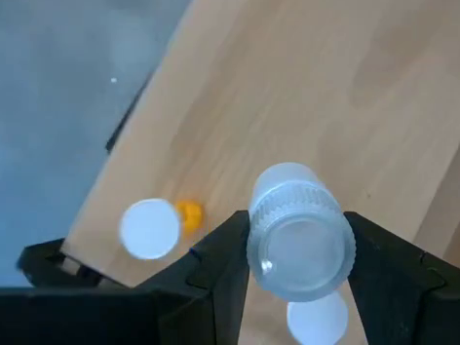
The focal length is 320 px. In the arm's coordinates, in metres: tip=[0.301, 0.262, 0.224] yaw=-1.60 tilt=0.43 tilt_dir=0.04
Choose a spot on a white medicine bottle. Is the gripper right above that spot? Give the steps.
White medicine bottle: at (298, 237)
Spot straight below the gripper: (302, 227)
Gap right in the picture ≈ -0.002 m
Gap up in the picture ≈ -0.001 m
Picture right, in the arm's axes = (cos(yaw), sin(yaw)) = (cos(-1.60), sin(-1.60)) = (-0.029, -1.000)
Picture up, in the arm's axes = (-sin(yaw), cos(yaw)) = (1.000, -0.029)
Move = gap right × picture right + gap up × picture up = -0.002 × (-0.029, -1.000) + (-0.001) × (1.000, -0.029) = (-0.001, 0.002) m
New position = tip + move = (0.301, 0.262) + (-0.001, 0.002) = (0.300, 0.264) m
Distance to move = √((-0.001)² + 0.002²) = 0.002 m
Lined up (within 0.02 m)? 0.002 < 0.02, so yes
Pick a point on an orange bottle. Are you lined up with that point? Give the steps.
Orange bottle: at (152, 228)
Spot straight below the gripper: (302, 227)
Gap right in the picture ≈ -0.064 m
Gap up in the picture ≈ -0.004 m
Picture right, in the arm's axes = (cos(yaw), sin(yaw)) = (cos(-1.60), sin(-1.60)) = (-0.029, -1.000)
Picture up, in the arm's axes = (-sin(yaw), cos(yaw)) = (1.000, -0.029)
Move = gap right × picture right + gap up × picture up = -0.064 × (-0.029, -1.000) + (-0.004) × (1.000, -0.029) = (-0.002, 0.064) m
New position = tip + move = (0.301, 0.262) + (-0.002, 0.064) = (0.299, 0.326) m
Distance to move = √((-0.002)² + 0.064²) = 0.064 m
Lined up (within 0.02 m)? 0.064 ≥ 0.02, so no
